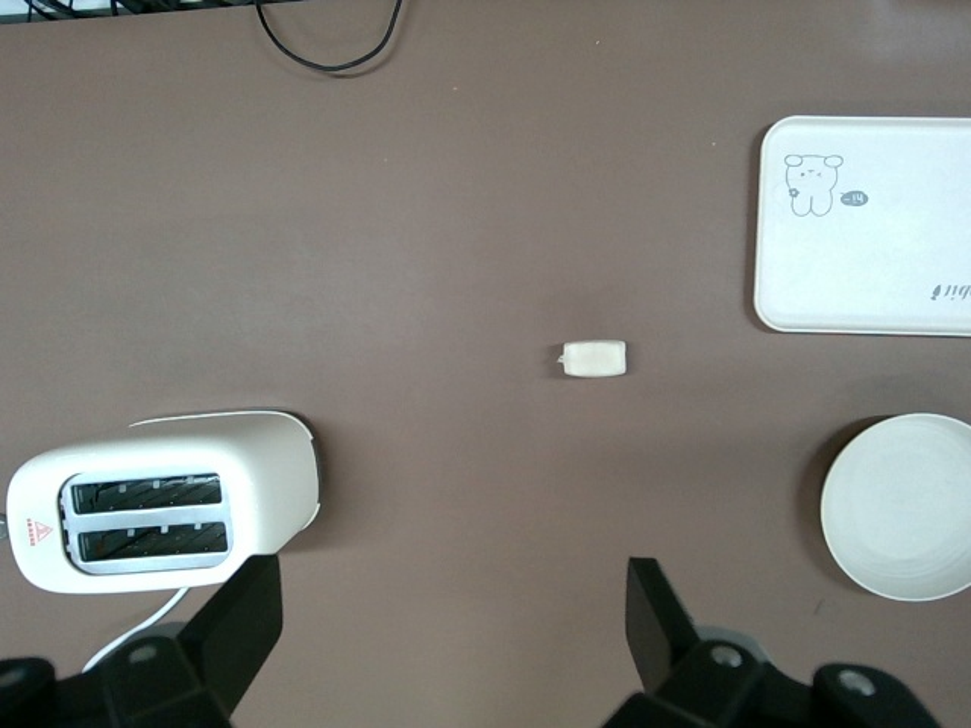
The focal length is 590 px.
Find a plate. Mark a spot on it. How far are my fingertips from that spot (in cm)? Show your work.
Where the fingertips would meet: at (453, 592), depth ≈ 16.4 cm
Plate: at (895, 511), depth ≈ 63.0 cm
Forward = object depth − fingertip depth = 63.0 − 16.4 = 46.6 cm
Right of the fingertips ≈ 44.9 cm
Down from the fingertips ≈ 9.1 cm
Straight-line distance = √(forward² + right² + down²) = √(46.6² + 44.9² + 9.1²) = 65.3 cm
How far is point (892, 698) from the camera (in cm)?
9.3
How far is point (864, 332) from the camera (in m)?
0.622
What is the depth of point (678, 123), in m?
0.615
